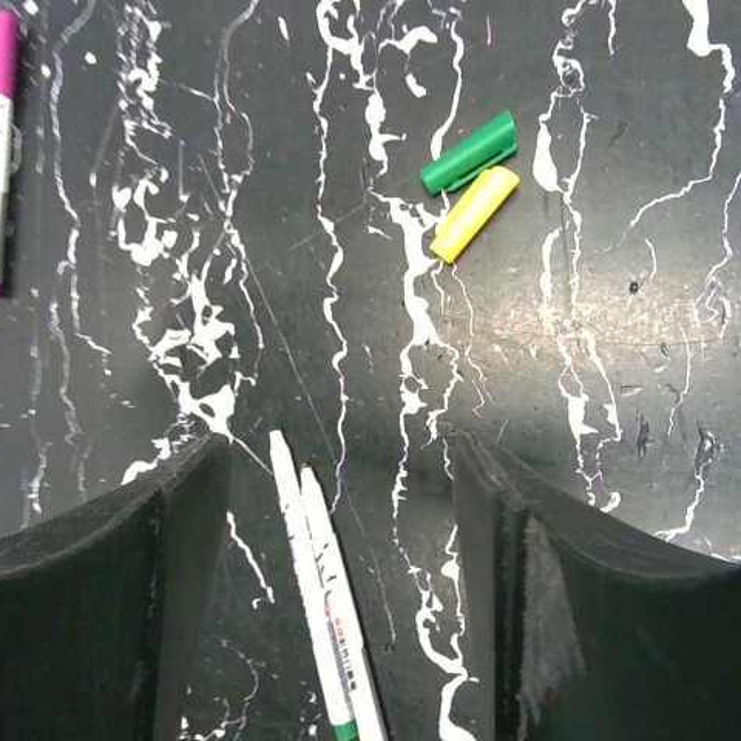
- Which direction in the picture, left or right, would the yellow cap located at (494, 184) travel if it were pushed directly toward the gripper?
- left
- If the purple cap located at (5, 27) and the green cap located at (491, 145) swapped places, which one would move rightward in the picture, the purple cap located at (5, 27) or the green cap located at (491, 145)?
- the purple cap
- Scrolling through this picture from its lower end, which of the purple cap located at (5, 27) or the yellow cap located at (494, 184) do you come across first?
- the yellow cap
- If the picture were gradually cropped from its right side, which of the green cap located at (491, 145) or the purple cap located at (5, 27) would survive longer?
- the purple cap
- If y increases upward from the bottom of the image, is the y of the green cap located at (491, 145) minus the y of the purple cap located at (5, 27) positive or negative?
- negative
